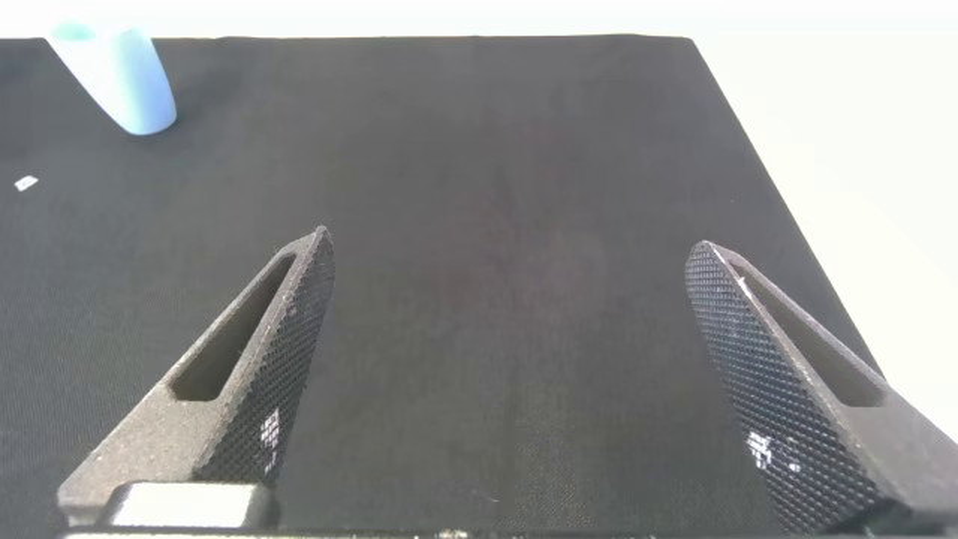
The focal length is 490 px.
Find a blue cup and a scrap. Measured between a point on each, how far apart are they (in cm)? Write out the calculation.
Blue cup: at (116, 75), depth ≈ 43.8 cm
Scrap: at (24, 183), depth ≈ 44.7 cm
Offset across the image ≈ 13.3 cm
Depth offset = 44.7 − 43.8 = 0.9 cm
Distance = √(offset across the image² + depth offset²) = √(13.3² + 0.9²) = 13.3 cm
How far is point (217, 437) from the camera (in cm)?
7.0
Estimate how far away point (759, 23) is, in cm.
64.4
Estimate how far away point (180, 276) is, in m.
0.369
